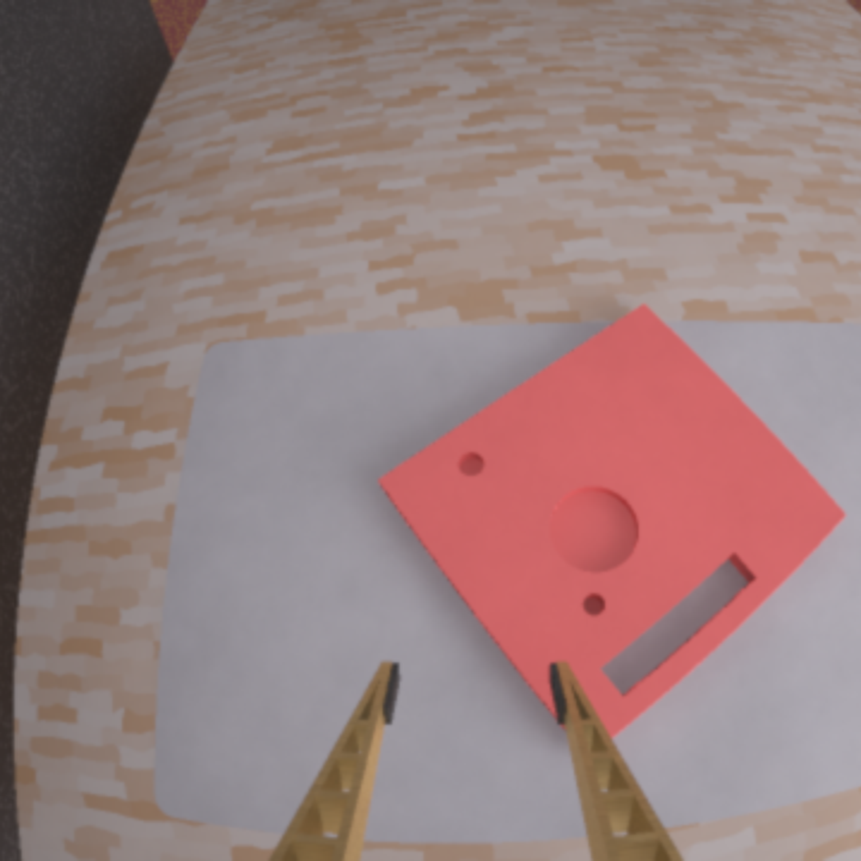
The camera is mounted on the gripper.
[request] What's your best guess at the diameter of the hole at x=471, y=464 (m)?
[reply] 0.013 m.
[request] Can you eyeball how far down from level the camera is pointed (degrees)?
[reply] 63°.
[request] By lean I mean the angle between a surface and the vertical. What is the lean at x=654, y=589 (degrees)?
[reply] 90°.
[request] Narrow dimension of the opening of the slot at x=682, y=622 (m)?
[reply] 0.018 m.
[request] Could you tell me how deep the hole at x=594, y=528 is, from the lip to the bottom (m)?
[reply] 0.006 m.
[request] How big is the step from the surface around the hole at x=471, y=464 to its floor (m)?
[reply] 0.007 m.
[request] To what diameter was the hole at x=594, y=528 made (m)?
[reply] 0.044 m.
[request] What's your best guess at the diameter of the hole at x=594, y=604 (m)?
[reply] 0.011 m.
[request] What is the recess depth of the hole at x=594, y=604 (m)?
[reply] 0.010 m.
